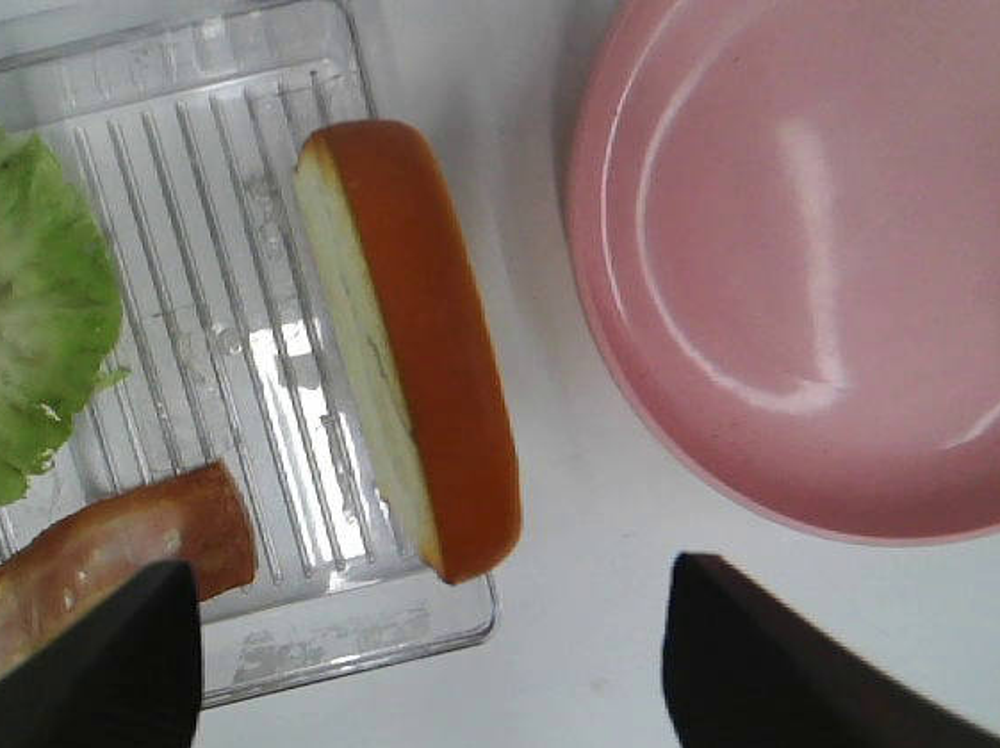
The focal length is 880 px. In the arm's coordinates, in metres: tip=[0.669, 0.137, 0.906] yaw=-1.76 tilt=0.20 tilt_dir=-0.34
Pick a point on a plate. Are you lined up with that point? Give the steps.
Plate: at (808, 269)
Where the gripper would land: (418, 517)
Offset right in the picture ≈ 0.131 m
Offset up in the picture ≈ 0.044 m
Picture right, in the arm's axes = (cos(yaw), sin(yaw)) = (cos(-1.76), sin(-1.76)) = (-0.188, -0.982)
Picture up, in the arm's axes = (-sin(yaw), cos(yaw)) = (0.982, -0.188)
Move = offset right · picture right + offset up · picture up = 0.131 · (-0.188, -0.982) + 0.044 · (0.982, -0.188) = (0.019, -0.137) m
Target = tip + move = (0.669, 0.137) + (0.019, -0.137) = (0.688, 0.000) m
Distance to move = √(0.019² + (-0.137)²) = 0.138 m
Lined up (within 0.02 m)? 0.138 ≥ 0.02, so no
